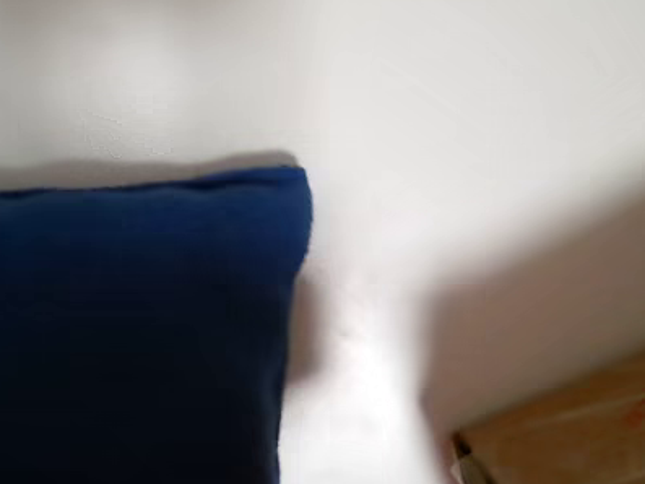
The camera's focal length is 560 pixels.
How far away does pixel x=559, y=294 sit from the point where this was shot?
10.9 cm
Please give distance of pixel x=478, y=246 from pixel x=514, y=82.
2.9 cm
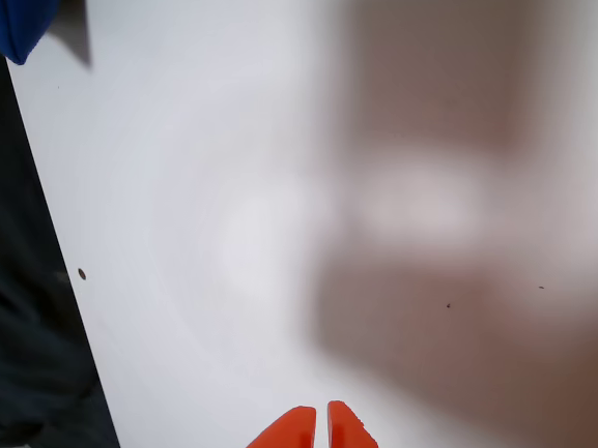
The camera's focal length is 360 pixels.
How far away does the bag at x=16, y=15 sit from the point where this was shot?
10.8 cm
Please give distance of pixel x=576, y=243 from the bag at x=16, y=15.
15.9 cm
